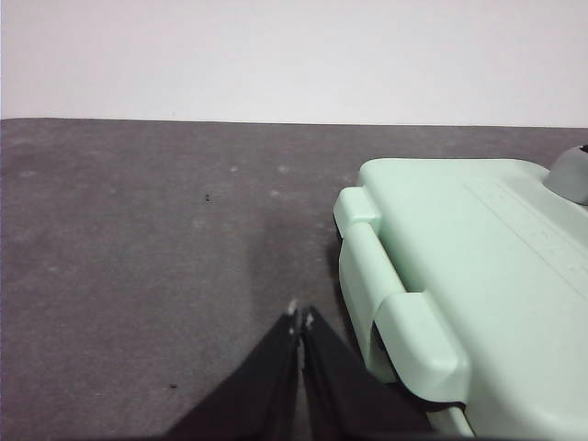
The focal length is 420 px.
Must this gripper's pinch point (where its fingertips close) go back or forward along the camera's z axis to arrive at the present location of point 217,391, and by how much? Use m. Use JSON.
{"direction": "back", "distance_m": 0.045}

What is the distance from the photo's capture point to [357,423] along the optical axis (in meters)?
0.07

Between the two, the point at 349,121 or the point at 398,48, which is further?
the point at 349,121

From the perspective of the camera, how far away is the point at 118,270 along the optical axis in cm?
33.9

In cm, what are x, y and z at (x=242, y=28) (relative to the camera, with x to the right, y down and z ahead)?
(-8.8, -29.0, 62.8)

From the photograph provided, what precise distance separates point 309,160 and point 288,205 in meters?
0.14

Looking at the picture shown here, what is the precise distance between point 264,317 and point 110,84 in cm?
51.0

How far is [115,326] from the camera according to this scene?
28.7 cm

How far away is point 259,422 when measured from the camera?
0.07m

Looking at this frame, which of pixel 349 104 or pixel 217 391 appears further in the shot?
pixel 349 104

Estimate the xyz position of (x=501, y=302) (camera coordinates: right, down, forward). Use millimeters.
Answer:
(94, 38, 197)

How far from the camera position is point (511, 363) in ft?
0.55

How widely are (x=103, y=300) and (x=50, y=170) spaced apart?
269mm

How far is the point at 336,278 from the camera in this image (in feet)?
1.15

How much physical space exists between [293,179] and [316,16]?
0.946 ft

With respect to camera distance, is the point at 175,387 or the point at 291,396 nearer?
the point at 291,396

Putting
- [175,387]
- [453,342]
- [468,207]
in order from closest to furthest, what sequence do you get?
[453,342] → [175,387] → [468,207]

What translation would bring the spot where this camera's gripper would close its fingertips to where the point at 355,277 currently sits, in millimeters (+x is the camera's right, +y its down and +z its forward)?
(33, 6, 140)

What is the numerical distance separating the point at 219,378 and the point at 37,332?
0.13 m

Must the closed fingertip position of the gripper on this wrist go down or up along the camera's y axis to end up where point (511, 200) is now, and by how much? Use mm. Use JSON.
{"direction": "up", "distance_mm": 44}

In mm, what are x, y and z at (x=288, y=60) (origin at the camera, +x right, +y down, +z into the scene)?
(-20, -254, 660)

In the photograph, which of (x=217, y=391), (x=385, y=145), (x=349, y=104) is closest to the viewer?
(x=217, y=391)

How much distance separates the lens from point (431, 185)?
0.31 m

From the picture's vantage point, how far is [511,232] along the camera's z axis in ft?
0.83

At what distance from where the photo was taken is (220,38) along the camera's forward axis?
2.069ft

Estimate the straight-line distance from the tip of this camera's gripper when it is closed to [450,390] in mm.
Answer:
92

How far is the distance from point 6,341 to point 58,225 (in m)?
0.15
